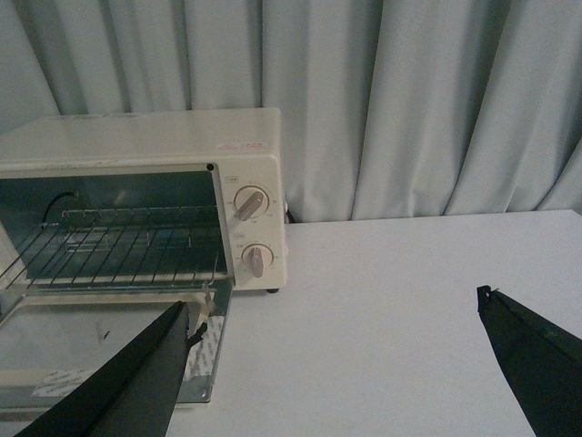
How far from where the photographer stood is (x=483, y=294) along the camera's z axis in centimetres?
12.0

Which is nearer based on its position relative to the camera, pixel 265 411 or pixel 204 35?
pixel 265 411

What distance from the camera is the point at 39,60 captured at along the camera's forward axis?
1.629ft

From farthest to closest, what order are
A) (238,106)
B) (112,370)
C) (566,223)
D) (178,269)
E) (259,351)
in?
(566,223), (238,106), (178,269), (259,351), (112,370)

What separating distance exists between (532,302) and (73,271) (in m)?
0.60

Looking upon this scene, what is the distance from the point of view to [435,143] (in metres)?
0.56

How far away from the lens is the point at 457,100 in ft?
1.73

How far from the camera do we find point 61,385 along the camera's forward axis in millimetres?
371

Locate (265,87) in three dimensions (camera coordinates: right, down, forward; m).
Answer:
(-0.036, -0.192, 0.513)

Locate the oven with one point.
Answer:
(146, 147)

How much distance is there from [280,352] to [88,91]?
44.0 centimetres

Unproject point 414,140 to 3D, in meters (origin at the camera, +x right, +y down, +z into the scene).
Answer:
(0.185, -0.124, 0.543)

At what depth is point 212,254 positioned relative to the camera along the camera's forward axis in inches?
19.01

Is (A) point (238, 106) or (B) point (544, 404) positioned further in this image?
(A) point (238, 106)

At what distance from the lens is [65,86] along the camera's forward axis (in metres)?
0.51

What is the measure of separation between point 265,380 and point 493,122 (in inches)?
18.63

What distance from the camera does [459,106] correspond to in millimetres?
531

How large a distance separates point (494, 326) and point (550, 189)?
2.170ft
